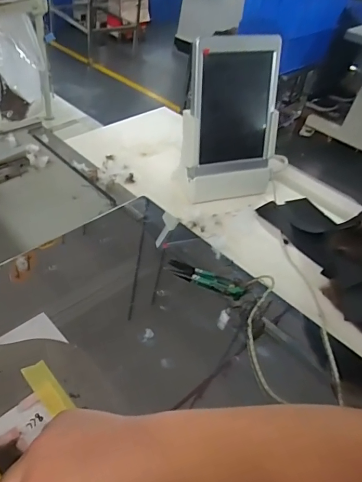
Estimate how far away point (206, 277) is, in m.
0.519
